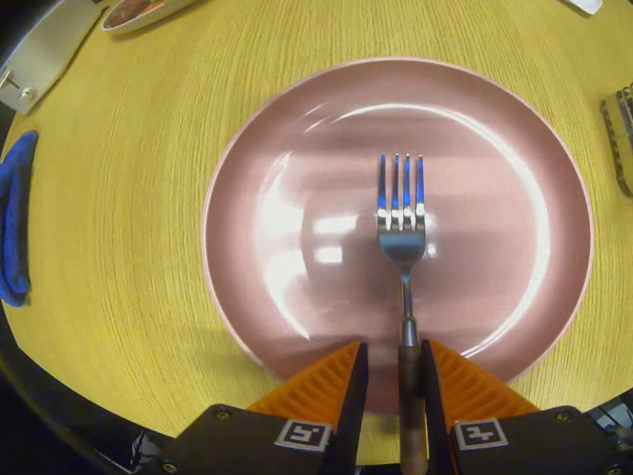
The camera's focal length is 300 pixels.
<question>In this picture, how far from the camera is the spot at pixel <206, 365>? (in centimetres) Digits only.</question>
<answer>16.3</answer>
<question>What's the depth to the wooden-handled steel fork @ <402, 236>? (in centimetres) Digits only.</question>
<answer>14.2</answer>
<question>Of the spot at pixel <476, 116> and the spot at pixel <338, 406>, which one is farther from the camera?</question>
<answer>spot at pixel <476, 116></answer>
